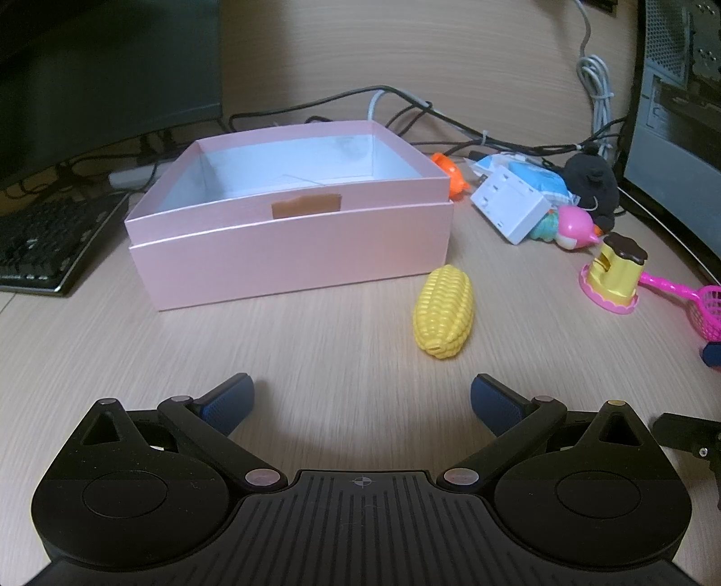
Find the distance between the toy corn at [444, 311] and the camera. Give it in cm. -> about 15.5 centimeters
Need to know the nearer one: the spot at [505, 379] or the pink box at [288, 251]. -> the spot at [505, 379]
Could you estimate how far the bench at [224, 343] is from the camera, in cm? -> about 17.7 centimeters
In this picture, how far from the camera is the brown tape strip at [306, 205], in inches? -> about 7.1 inches
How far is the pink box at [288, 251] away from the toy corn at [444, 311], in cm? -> about 9.6 centimeters
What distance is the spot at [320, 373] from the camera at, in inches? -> about 6.4 inches
